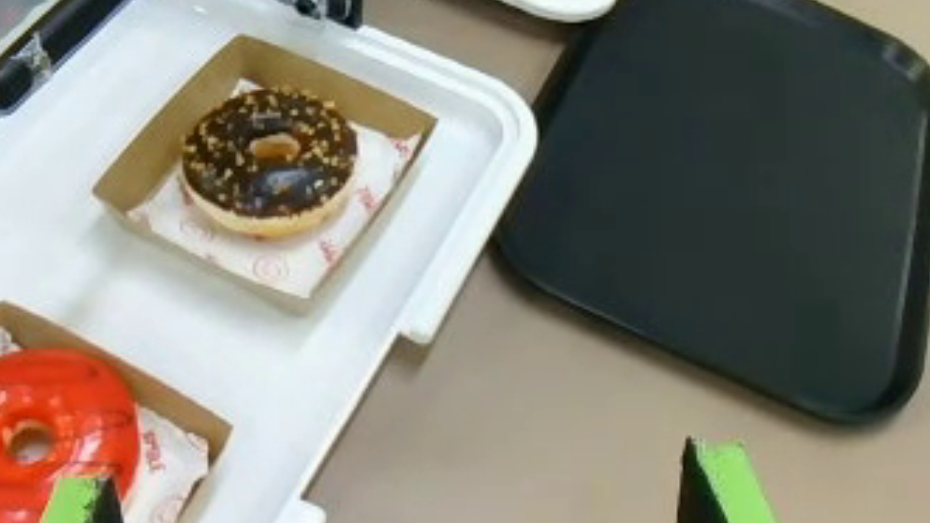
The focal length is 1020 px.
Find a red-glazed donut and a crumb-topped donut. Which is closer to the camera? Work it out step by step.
Red-glazed donut: at (60, 403), depth ≈ 42.0 cm
Crumb-topped donut: at (273, 156), depth ≈ 53.5 cm
Depths: 42.0 < 53.5
Closer to the camera: red-glazed donut
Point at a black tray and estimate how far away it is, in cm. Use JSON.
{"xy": [729, 192], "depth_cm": 58.7}
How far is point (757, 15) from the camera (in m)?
0.702
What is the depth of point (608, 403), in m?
0.488
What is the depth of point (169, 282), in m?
0.505
